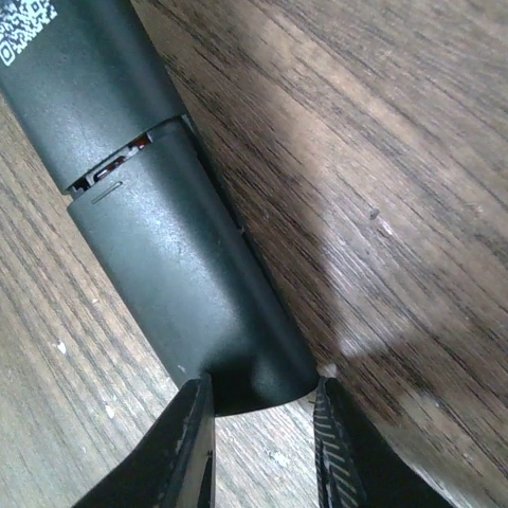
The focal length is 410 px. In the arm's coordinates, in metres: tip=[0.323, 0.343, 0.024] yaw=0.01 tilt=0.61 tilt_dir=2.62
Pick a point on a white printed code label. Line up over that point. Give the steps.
White printed code label: pixel (13, 21)
Where the gripper would land: (279, 403)
Offset right in the image ≈ -0.043 m
Offset up in the image ≈ 0.081 m
Image right, in the arm's axes = (cos(yaw), sin(yaw)) = (cos(0.01), sin(0.01)) = (1.000, 0.010)
Image up, in the arm's axes = (-sin(yaw), cos(yaw)) = (-0.010, 1.000)
Move = offset right × image right + offset up × image up = -0.043 × (1.000, 0.010) + 0.081 × (-0.010, 1.000) = (-0.044, 0.081) m
Target = tip + move = (0.323, 0.343) + (-0.044, 0.081) = (0.279, 0.424) m
Length of the move = √((-0.044)² + 0.081²) = 0.092 m
Lined up before moving (within 0.02 m)? 0.092 ≥ 0.02, so no
